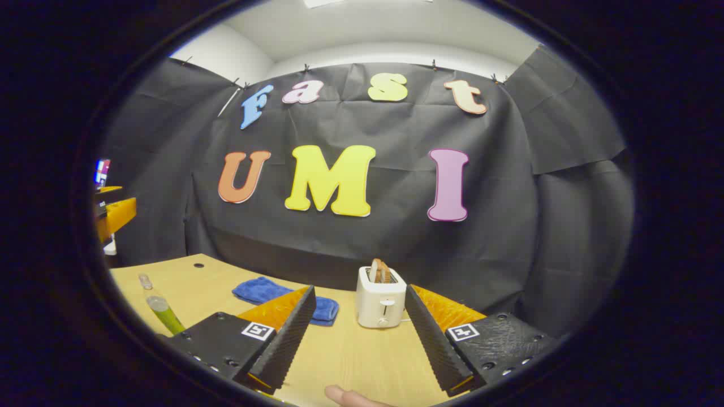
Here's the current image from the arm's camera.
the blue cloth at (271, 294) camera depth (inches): 19.0
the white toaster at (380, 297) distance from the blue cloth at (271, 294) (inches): 14.5
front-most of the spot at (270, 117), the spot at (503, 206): spot at (503, 206)
